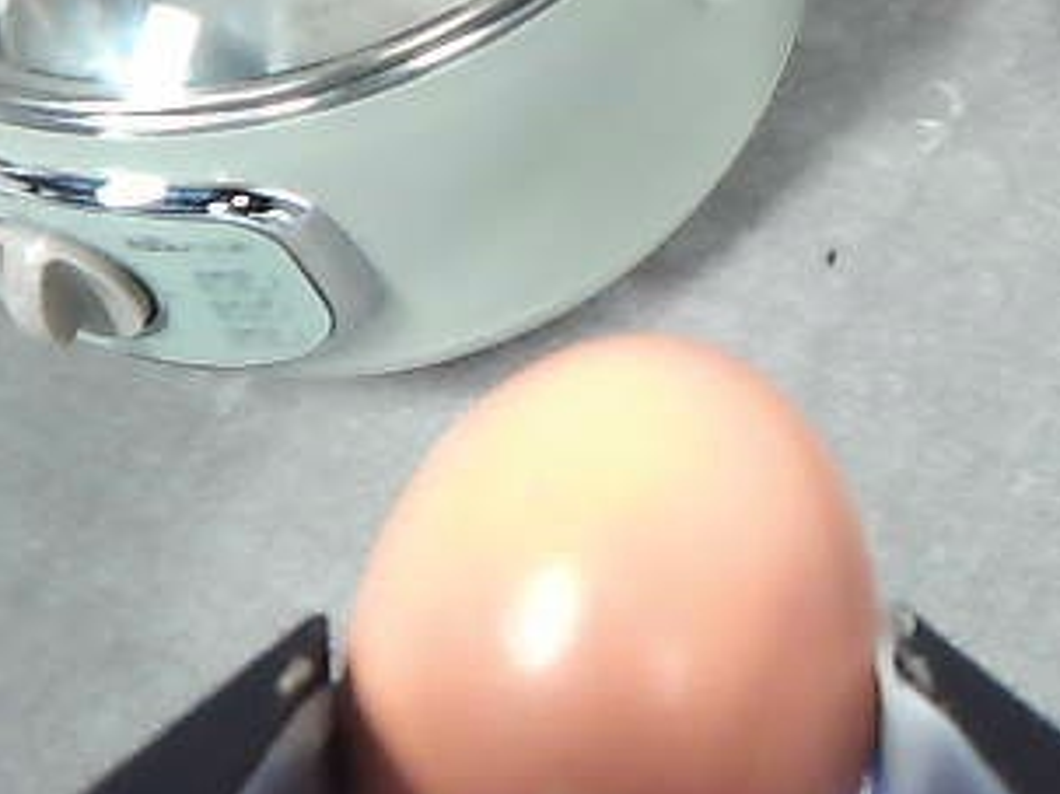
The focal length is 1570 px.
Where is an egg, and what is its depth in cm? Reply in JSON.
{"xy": [606, 704], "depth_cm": 10.6}
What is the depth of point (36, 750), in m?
0.390
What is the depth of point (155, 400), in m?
0.427
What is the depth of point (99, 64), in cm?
42.8
